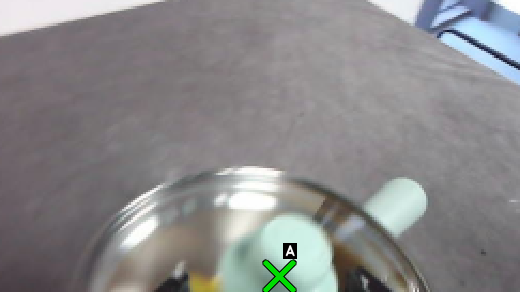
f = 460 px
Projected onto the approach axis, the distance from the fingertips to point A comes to 0.041 metres.
